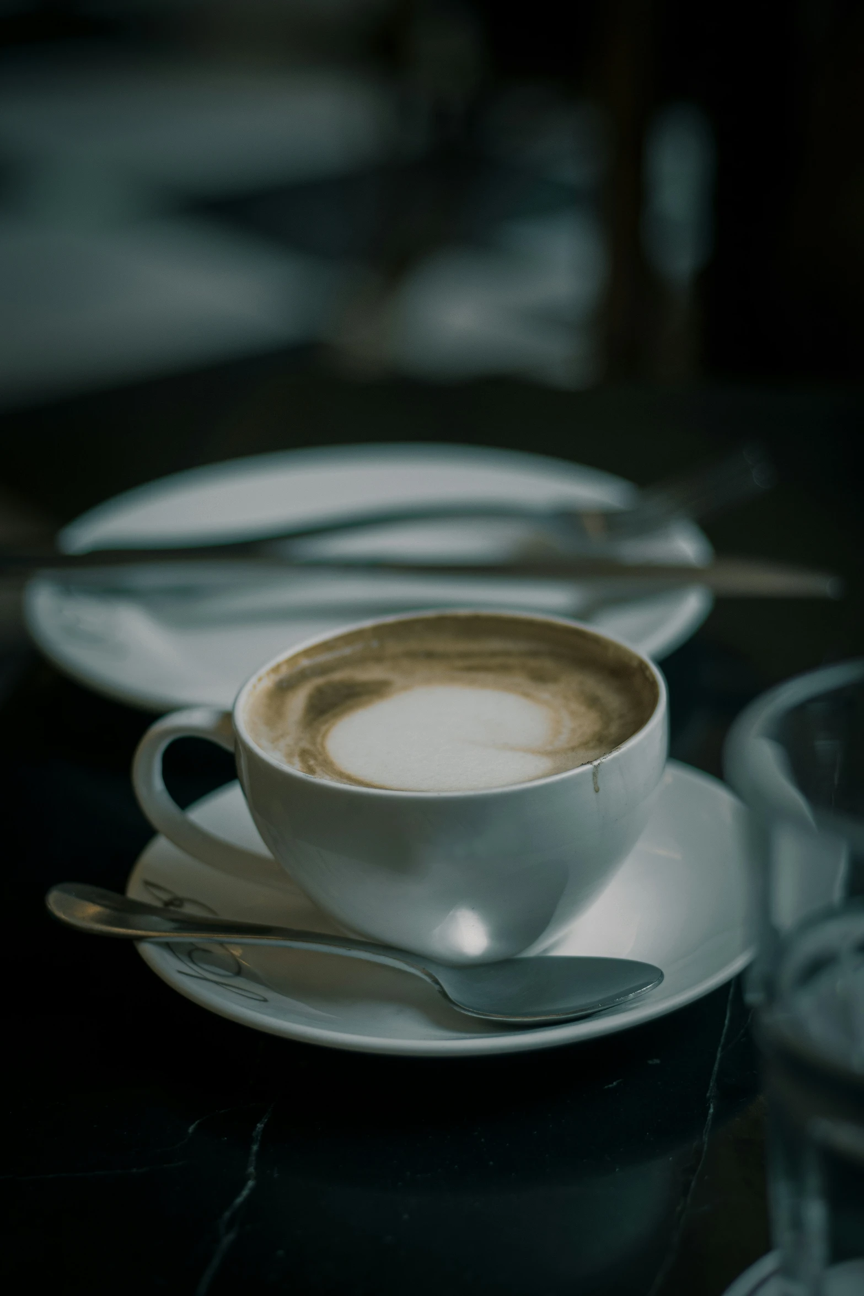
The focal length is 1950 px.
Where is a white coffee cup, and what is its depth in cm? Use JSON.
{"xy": [424, 835], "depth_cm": 39.0}
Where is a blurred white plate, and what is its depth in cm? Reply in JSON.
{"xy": [311, 605], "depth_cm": 60.8}
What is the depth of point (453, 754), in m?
0.421
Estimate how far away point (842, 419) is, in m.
0.778
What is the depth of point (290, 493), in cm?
70.4
